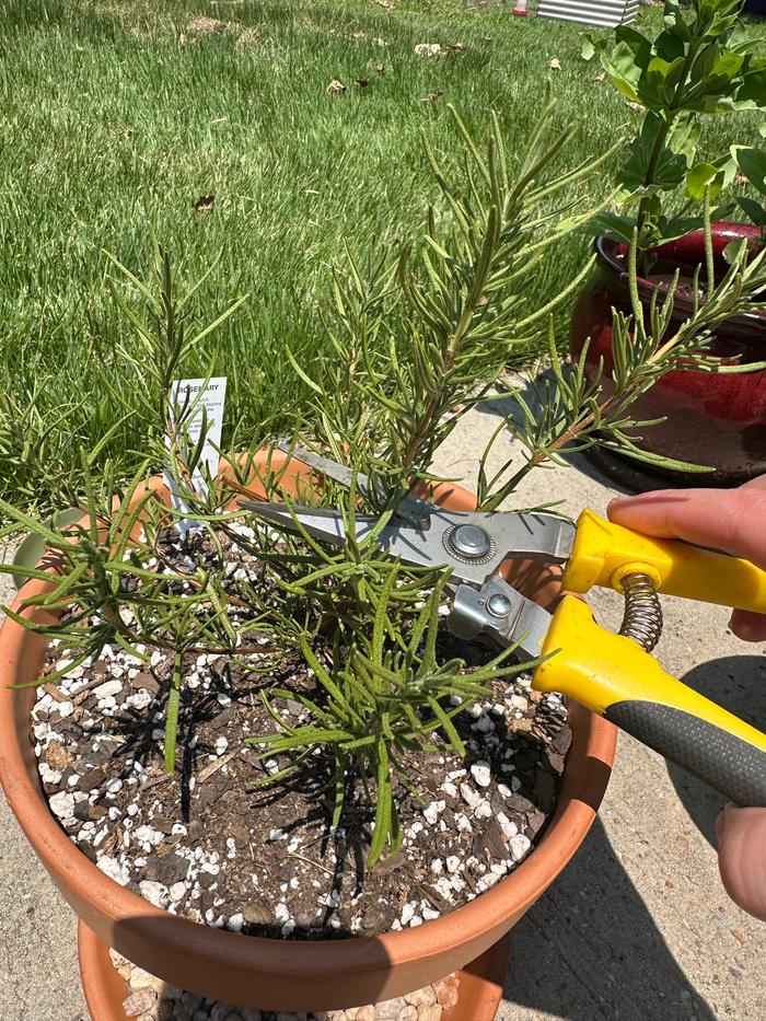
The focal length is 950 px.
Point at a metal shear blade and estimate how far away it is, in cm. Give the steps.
Position in the image: (440, 536)
Edges: (240, 503), (568, 549)
Span in pixels = sqrt((568 - 240)^2 + (549 - 503)^2) = 331 px
Actual span ≈ 10.7 cm
Depth = focal length * actual span / span in pixels = 950 * 10.7 / 331 = 30.7 cm
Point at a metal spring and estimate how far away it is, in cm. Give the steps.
Position in the image: (641, 612)
Edges: (637, 575), (647, 651)
Span in pixels = sqrt((647 - 637)^2 + (651 - 575)^2) = 77 px
Actual span ≈ 2.4 cm
Depth = focal length * actual span / span in pixels = 950 * 2.4 / 77 = 29.6 cm
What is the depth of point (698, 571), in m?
0.316
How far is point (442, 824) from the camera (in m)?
0.327
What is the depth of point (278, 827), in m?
0.318
